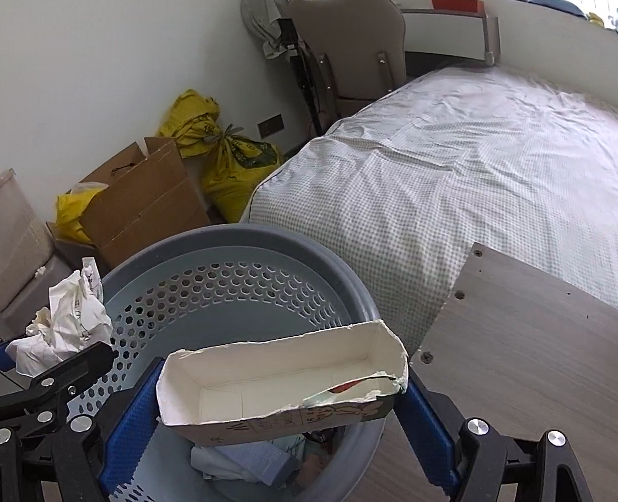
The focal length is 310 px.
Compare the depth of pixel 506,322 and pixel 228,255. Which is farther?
pixel 228,255
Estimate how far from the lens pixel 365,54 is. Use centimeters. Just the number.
99.3
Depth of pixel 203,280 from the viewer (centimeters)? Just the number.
29.9
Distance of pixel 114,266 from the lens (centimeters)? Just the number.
83.7
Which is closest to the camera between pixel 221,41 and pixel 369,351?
pixel 369,351
